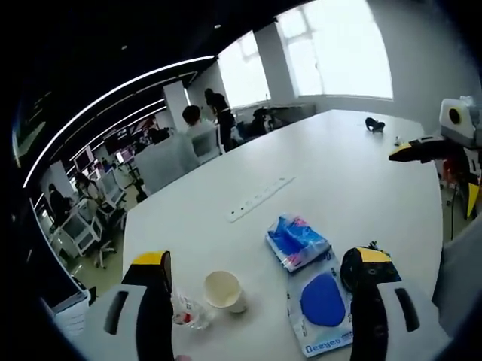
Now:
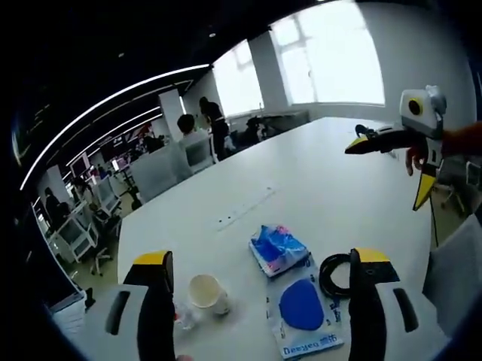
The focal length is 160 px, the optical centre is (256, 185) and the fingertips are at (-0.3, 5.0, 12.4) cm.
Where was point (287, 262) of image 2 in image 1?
[308, 256]
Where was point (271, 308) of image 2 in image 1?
[292, 305]
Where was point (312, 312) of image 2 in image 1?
[334, 307]
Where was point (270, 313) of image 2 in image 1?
[291, 310]
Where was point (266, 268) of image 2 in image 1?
[286, 262]
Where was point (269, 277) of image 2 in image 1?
[290, 271]
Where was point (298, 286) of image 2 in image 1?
[318, 281]
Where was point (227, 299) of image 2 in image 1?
[244, 296]
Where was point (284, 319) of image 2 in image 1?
[305, 316]
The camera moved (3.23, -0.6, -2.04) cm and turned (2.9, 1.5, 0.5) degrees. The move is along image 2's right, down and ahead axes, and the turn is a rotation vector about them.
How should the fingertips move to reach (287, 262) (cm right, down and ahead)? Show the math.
Same point in image 1: (308, 256)
Lens distortion: too large to triangulate
Depth ≈ 28.9 cm
Right of the camera ≈ 6.2 cm
Down from the camera ≈ 15.5 cm
From the fingertips = (right, down, depth) - fingertips = (6.2, 15.5, 28.9) - (-0.3, 5.0, 12.4) = (6.5, 10.5, 16.5) cm
Between the fingers? no
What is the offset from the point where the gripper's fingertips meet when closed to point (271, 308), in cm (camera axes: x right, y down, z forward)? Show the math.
Same point in image 1: (292, 305)
Lens distortion: too large to triangulate
Depth ≈ 23.3 cm
Right of the camera ≈ 2.9 cm
Down from the camera ≈ 23.2 cm
From the fingertips = (right, down, depth) - fingertips = (2.9, 23.2, 23.3) - (-0.3, 5.0, 12.4) = (3.2, 18.2, 10.9) cm
Between the fingers? no
